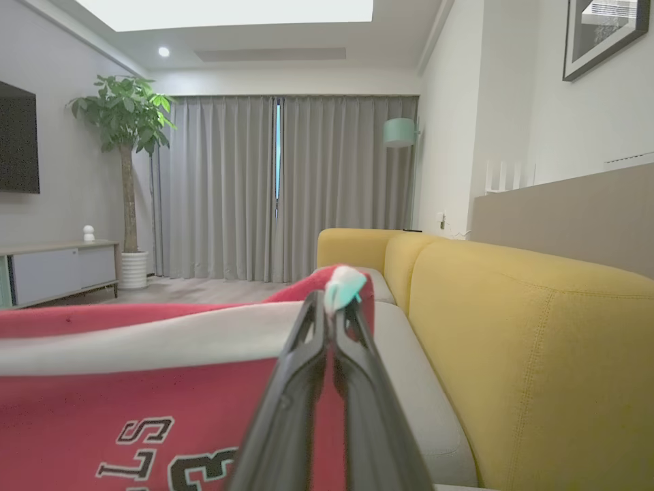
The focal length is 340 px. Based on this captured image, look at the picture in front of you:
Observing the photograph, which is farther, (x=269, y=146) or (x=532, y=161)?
(x=269, y=146)

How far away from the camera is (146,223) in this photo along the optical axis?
12.331 feet

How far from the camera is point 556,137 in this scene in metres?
1.482

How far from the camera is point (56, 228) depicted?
2613 mm

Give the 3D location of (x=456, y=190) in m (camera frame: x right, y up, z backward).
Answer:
(0.763, 0.322, -2.017)

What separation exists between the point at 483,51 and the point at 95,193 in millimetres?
3159

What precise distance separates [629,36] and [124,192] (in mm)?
3540

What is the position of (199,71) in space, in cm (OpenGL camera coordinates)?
(-135.8, 184.9, -371.4)

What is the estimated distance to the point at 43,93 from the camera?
2524 millimetres

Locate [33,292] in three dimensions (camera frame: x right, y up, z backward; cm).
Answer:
(-186.8, -29.9, -207.2)

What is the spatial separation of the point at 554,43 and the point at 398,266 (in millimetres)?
1255

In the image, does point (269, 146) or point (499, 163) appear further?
point (269, 146)

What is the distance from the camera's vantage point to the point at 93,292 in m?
2.881

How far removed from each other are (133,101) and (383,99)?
237.3 cm

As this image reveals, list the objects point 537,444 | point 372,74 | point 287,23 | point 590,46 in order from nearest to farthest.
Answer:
point 537,444, point 590,46, point 287,23, point 372,74

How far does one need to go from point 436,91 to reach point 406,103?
923 mm

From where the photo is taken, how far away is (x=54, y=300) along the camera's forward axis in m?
2.427

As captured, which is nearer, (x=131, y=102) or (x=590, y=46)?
(x=590, y=46)

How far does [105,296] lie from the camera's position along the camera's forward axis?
282.6cm

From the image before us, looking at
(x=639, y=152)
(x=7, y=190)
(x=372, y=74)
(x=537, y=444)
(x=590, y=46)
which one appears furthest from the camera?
(x=372, y=74)

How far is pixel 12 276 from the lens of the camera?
1.940 metres

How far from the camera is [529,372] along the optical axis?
528 millimetres

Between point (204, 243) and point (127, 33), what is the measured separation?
6.768ft
